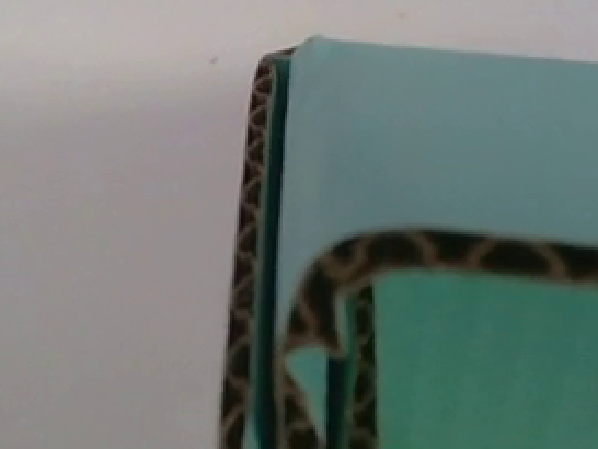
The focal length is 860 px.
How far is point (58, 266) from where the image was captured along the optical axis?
233mm

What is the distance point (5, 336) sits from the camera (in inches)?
8.40

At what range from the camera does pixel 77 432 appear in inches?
8.24

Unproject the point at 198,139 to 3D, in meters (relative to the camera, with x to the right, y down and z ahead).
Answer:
(-0.034, -0.029, 0.292)

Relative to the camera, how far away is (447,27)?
434 mm

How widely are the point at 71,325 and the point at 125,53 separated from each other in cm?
11.1

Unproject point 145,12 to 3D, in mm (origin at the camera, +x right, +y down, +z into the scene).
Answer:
(-56, -78, 314)

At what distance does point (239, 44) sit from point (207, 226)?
9.5 centimetres

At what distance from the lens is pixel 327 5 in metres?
0.384

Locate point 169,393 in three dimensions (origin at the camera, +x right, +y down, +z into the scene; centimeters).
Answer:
(-3.5, 4.5, 22.9)

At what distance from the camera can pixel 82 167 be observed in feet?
0.844

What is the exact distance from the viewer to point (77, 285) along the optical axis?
0.763 feet

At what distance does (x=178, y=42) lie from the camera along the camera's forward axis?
0.315 meters

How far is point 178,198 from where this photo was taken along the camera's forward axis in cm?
27.1
